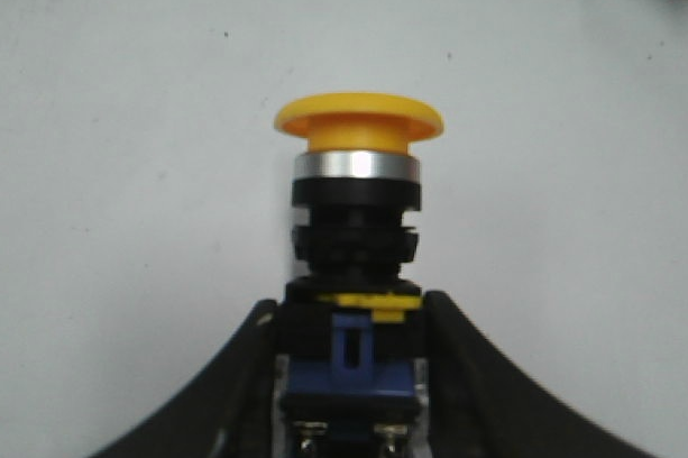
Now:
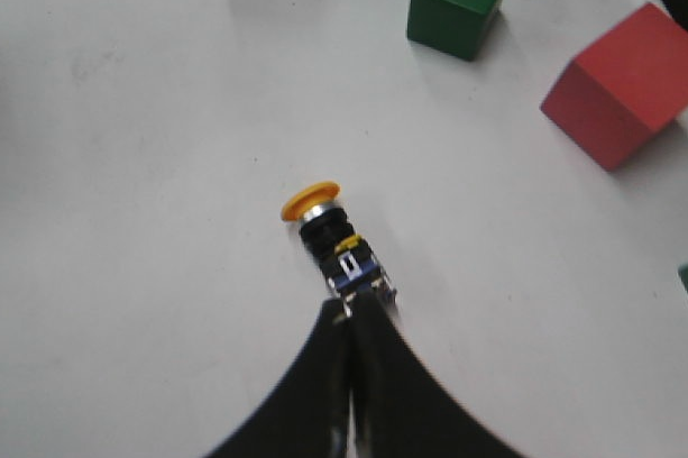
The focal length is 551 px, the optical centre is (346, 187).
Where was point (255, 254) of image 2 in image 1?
[167, 217]
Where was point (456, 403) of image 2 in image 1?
on the gripper
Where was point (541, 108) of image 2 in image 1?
out of view
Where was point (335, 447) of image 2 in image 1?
on the gripper
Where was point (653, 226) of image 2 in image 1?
out of view
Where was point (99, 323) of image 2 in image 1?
out of view
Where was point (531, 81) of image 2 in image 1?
out of view
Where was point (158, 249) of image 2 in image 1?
out of view
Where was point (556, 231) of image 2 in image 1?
out of view
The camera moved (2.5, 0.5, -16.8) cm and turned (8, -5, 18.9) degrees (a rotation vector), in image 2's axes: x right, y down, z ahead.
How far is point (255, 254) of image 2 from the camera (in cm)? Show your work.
In image 1: (167, 217)
Lens distortion: small
Without the rotation = (167, 217) rotated by (-8, 5, -18.9) degrees = (246, 341)
Parallax in y = 341 - 254 = 87 px
Pixels from centre = 341 - 187 = 154 px
Depth = (focal length * move down - pixels from centre * move ahead) / parallax = (551 * 0.5 - 154 * (-16.8)) / 87 = (275.5 - (-2587.2)) / 87 = 2862.7 / 87 = 32.9 cm
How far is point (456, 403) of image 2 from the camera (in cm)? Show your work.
In image 1: it moves with the camera, so can't triangulate
Depth ~ 7.5 cm
